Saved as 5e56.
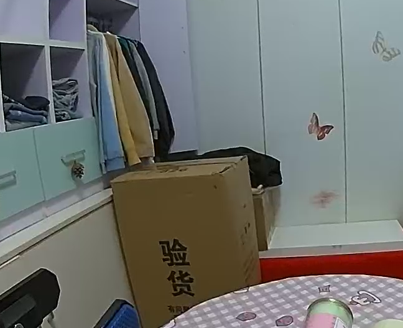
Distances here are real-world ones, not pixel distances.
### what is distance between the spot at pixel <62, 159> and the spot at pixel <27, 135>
Approx. 0.6 ft

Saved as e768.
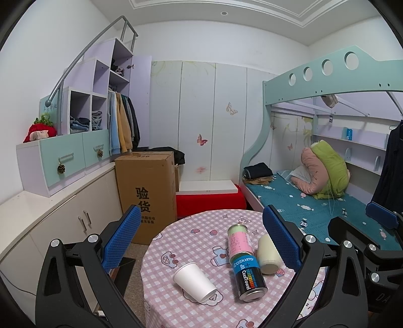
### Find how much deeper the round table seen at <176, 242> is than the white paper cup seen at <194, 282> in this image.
Approx. 0.7 ft

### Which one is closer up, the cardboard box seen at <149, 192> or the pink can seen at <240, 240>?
The pink can

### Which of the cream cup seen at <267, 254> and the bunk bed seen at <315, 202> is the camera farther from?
The bunk bed

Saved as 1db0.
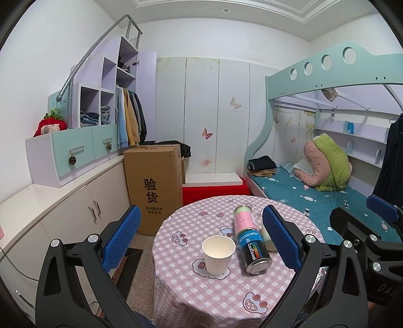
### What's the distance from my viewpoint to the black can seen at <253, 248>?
Approx. 1.0 ft

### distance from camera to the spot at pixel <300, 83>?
Approx. 3.4 ft

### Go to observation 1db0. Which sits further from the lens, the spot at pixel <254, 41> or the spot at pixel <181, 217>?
The spot at pixel <254, 41>

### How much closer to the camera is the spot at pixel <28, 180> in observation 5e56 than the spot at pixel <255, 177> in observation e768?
1.8 ft

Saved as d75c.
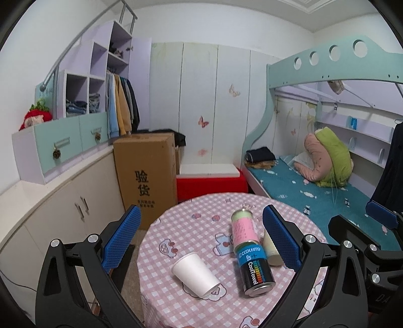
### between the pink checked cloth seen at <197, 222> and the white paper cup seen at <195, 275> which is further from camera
The pink checked cloth

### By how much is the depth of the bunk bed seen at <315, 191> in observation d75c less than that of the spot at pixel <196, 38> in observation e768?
1.2 ft

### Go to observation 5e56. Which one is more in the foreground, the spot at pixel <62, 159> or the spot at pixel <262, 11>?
The spot at pixel <62, 159>

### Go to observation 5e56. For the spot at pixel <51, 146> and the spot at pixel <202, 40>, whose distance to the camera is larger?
The spot at pixel <202, 40>

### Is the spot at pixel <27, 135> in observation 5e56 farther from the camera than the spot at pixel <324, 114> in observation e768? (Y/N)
N

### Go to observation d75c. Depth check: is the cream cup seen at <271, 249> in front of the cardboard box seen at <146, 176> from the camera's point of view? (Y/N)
Y

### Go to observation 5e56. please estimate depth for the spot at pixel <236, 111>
Approx. 6.2 ft

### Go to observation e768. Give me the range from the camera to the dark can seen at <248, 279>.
Approx. 0.8 ft

